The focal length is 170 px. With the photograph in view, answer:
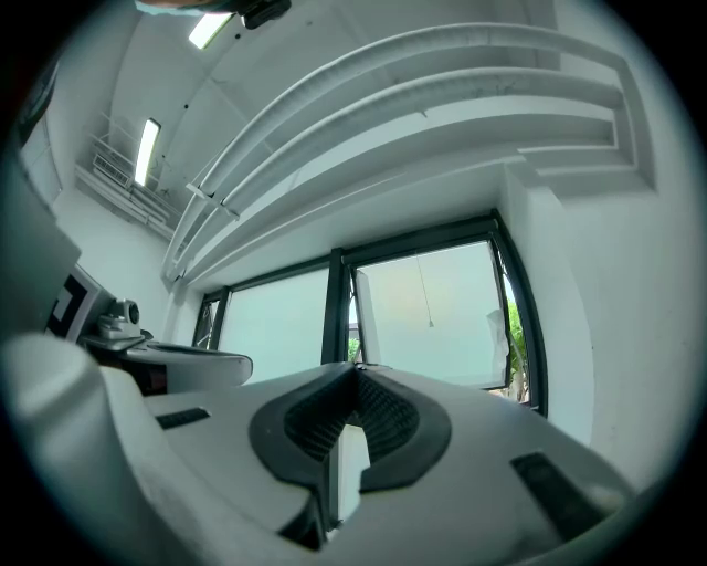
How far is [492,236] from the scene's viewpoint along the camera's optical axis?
0.660 meters

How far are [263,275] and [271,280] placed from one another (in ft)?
0.411

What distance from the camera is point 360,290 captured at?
1.020m

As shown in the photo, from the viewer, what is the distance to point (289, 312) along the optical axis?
3.925 feet

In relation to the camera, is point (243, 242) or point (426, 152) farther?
point (243, 242)

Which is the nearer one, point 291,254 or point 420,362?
point 420,362

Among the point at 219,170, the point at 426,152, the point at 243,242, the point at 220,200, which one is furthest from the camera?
the point at 243,242

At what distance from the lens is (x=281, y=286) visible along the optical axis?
130.9 centimetres

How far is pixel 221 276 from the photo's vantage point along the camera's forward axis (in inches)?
58.86

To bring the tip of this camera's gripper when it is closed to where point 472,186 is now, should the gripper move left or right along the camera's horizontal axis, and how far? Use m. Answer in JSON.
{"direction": "right", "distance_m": 0.511}

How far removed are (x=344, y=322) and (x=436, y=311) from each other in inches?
19.81

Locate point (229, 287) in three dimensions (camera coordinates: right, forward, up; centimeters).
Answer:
(-150.6, 175.0, -9.7)

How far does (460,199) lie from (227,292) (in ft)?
7.722

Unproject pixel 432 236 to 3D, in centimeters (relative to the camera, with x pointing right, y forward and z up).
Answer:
(39.1, 77.0, 21.8)

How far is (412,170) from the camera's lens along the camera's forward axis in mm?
611

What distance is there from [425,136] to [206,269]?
7.214ft

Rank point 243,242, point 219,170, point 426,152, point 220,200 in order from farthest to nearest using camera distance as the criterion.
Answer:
1. point 243,242
2. point 220,200
3. point 219,170
4. point 426,152

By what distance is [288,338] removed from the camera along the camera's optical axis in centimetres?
114.7

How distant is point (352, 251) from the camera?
1003 millimetres

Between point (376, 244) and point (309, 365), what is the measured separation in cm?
87.5

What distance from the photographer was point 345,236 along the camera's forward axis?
3.051 feet

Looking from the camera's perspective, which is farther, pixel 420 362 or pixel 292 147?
pixel 420 362

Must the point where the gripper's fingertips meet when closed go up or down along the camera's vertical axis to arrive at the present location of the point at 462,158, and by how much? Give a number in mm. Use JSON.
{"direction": "up", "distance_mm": 545}

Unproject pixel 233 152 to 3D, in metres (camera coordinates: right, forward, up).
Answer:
(-0.621, 0.624, 0.662)

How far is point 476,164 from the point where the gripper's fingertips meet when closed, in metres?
0.793

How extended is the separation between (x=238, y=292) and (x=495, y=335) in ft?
7.391

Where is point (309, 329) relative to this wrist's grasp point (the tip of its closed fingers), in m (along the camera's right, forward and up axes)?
(-0.286, 0.967, -0.282)
